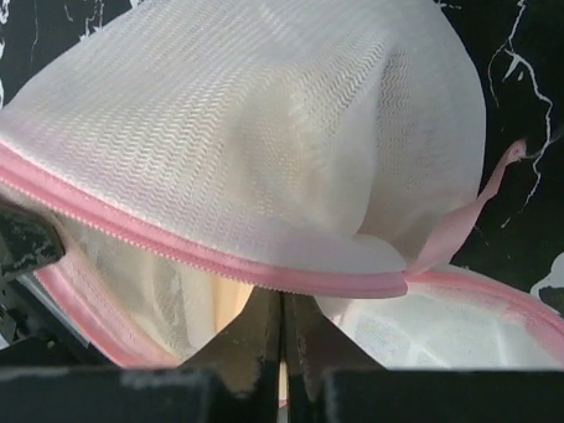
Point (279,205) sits 118 mm from the camera.
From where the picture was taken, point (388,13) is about 141 mm away.
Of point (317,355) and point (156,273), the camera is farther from point (156,273).
